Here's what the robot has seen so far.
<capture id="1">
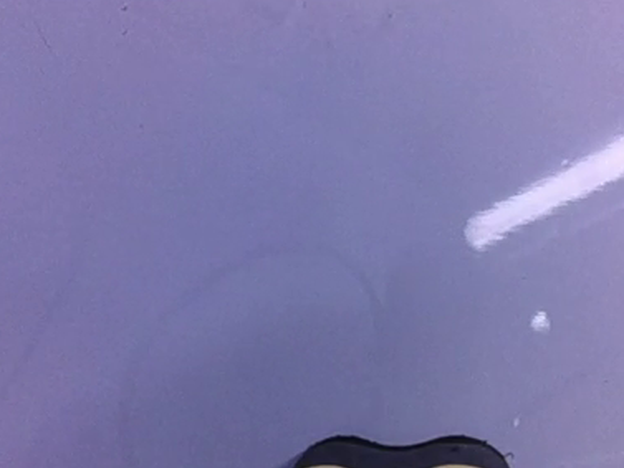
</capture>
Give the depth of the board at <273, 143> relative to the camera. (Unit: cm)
11.2 centimeters
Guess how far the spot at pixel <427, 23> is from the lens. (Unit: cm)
10.9 centimeters
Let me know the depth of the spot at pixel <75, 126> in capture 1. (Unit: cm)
12.4 centimeters
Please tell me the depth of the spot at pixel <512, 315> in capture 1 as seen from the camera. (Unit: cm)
9.7 centimeters
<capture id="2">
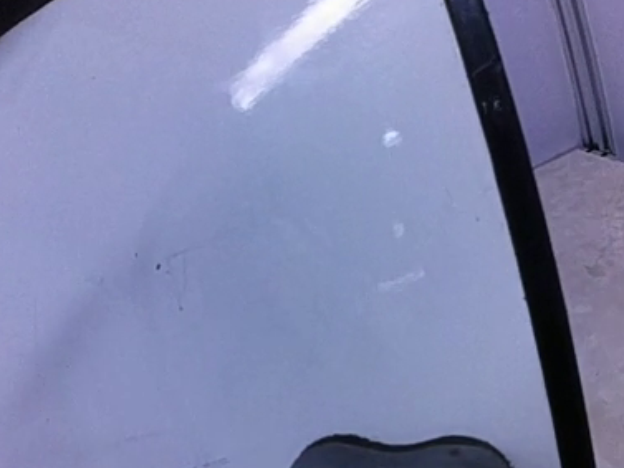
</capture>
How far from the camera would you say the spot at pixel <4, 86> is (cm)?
11.9 centimeters
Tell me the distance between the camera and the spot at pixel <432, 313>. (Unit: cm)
9.1 centimeters
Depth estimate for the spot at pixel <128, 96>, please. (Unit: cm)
10.9 centimeters
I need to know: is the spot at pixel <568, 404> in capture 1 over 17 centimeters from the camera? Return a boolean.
false
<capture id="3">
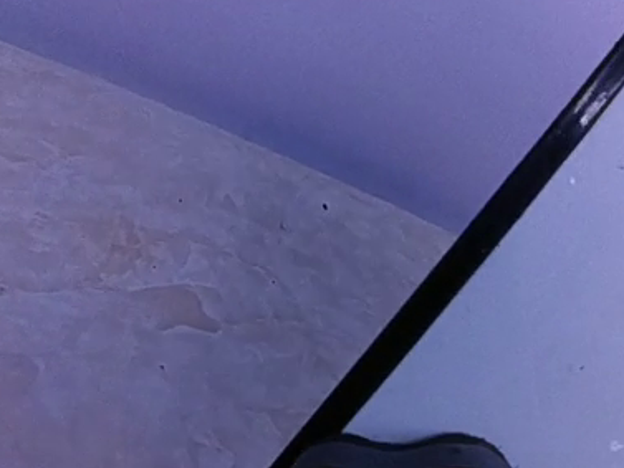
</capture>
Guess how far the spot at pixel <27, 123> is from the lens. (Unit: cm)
30.7 centimeters
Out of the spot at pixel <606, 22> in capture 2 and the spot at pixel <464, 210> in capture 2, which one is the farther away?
the spot at pixel <606, 22> in capture 2
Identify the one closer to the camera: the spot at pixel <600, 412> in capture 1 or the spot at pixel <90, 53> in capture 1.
the spot at pixel <600, 412> in capture 1
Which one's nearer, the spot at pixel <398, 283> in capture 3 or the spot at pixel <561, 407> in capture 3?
the spot at pixel <561, 407> in capture 3
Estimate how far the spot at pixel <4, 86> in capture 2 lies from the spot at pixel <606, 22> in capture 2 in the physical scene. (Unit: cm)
68.5 centimeters
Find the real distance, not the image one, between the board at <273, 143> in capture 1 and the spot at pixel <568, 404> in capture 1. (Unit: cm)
7.3 centimeters
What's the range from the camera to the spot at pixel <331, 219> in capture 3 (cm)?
39.6 centimeters
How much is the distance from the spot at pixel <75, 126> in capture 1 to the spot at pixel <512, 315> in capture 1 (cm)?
10.0 centimeters
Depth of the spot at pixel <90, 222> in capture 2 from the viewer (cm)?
11.5 centimeters
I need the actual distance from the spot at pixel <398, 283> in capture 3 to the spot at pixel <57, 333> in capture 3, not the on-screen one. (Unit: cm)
22.4 centimeters
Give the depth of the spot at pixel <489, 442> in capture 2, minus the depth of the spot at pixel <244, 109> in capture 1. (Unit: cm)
-2.5 centimeters
